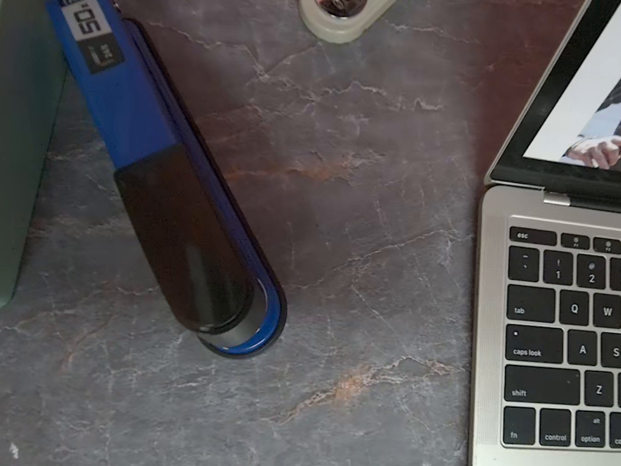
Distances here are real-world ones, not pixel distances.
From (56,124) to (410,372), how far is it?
0.647 feet

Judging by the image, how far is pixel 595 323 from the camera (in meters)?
0.183

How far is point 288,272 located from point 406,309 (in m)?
0.060

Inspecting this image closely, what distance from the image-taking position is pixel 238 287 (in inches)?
5.32

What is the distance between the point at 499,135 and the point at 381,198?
0.075 metres

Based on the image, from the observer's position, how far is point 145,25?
0.220m

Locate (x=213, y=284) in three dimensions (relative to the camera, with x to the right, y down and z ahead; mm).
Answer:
(-31, 16, 136)

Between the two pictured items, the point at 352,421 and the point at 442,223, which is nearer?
the point at 352,421

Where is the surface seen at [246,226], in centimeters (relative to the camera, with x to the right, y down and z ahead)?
(-2.8, -0.2, 19.6)

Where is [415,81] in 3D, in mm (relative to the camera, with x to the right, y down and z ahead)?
(57, -74, 216)

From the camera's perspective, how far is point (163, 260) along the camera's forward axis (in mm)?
139

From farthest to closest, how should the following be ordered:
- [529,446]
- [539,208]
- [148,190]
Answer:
[539,208] > [529,446] > [148,190]

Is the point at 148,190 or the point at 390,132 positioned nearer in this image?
the point at 148,190

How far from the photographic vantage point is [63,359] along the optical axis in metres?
0.187

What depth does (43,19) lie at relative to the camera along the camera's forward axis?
19.4 cm

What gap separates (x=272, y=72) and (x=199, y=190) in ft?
0.313

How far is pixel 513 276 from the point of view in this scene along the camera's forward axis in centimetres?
18.8

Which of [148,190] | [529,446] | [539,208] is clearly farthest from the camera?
[539,208]

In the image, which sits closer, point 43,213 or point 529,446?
point 529,446

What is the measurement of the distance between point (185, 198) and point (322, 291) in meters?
0.077

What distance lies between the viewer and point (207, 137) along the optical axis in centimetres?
20.8

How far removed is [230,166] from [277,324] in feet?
0.248

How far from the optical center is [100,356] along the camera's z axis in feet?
0.613
